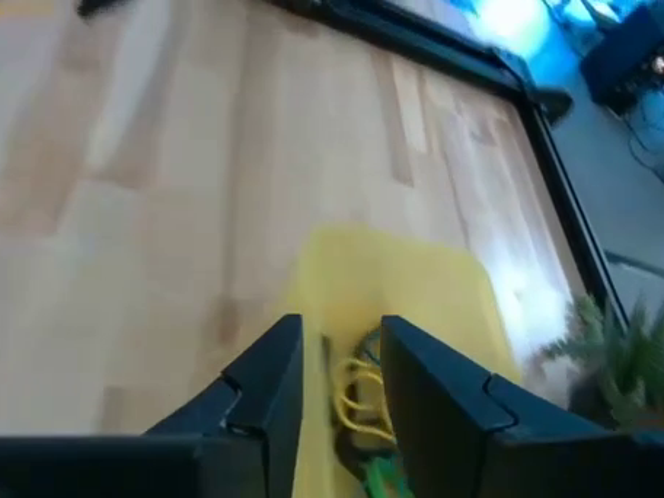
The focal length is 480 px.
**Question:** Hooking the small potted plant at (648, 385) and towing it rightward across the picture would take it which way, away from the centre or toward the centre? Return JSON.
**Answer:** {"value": "away from the centre"}

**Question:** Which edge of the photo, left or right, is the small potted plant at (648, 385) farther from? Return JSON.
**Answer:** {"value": "left"}

